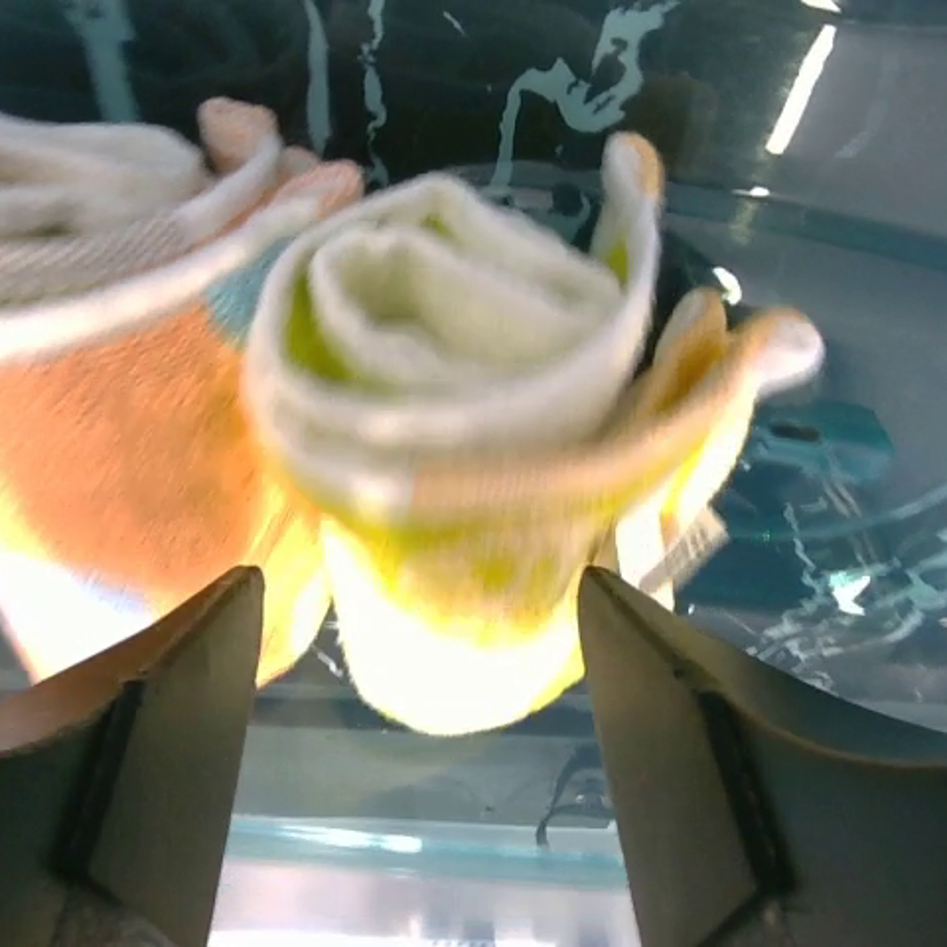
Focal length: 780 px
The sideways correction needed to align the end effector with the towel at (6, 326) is 50mm left.
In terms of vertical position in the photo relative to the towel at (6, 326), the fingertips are further down.
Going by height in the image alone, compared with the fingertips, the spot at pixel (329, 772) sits lower.
